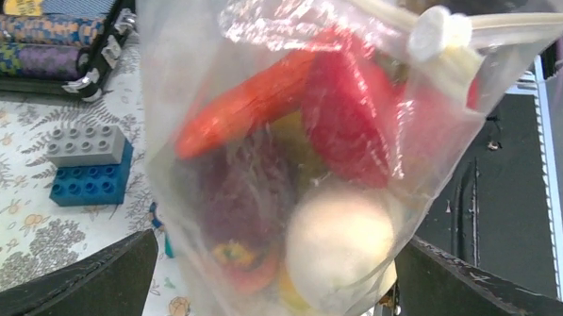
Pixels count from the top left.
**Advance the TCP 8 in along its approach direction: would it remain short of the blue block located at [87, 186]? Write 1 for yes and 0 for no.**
0

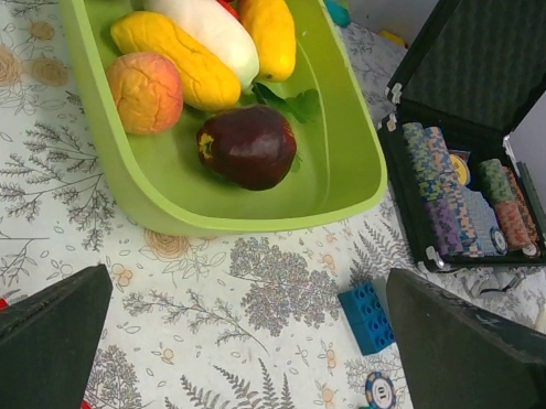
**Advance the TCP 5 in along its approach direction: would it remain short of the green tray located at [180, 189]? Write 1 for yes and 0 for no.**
1

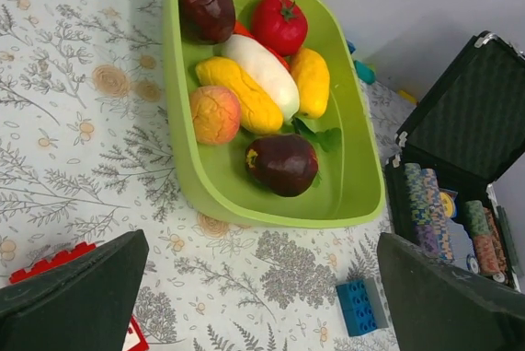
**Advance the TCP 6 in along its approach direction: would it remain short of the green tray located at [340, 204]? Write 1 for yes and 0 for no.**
1

